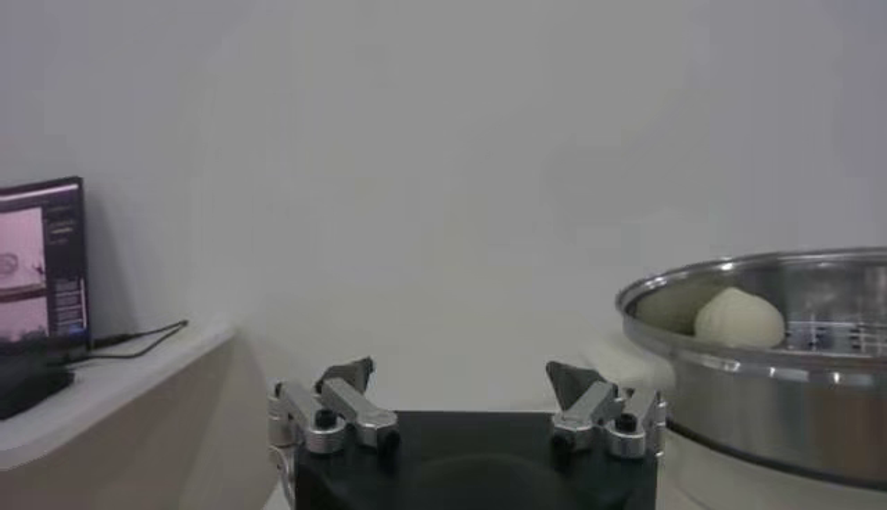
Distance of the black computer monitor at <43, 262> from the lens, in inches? about 25.5 inches
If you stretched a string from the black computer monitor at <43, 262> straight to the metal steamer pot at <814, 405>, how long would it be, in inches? about 34.6 inches
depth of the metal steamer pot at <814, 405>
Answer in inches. about 9.4 inches
